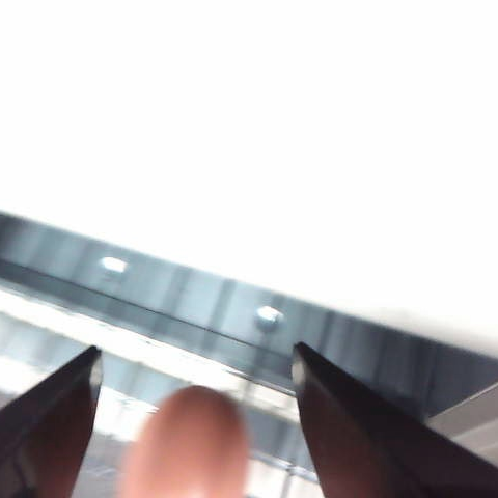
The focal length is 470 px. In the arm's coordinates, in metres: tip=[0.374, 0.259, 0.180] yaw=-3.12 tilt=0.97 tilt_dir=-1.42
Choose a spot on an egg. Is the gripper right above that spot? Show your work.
Egg: pixel (188, 447)
Spot straight below the gripper: (199, 359)
Gap right in the image ≈ -0.011 m
Gap up in the image ≈ -0.013 m
Image right, in the arm's axes = (cos(yaw), sin(yaw)) = (cos(-3.12), sin(-3.12)) = (-1.000, -0.022)
Image up, in the arm's axes = (-sin(yaw), cos(yaw)) = (0.022, -1.000)
Move = gap right × image right + gap up × image up = -0.011 × (-1.000, -0.022) + (-0.013) × (0.022, -1.000) = (0.011, 0.013) m
Goal = tip + move = (0.374, 0.259) + (0.011, 0.013) = (0.385, 0.272) m
Distance to move = √(0.011² + 0.013²) = 0.017 m
Lined up (within 0.02 m)? 0.017 < 0.02, so yes
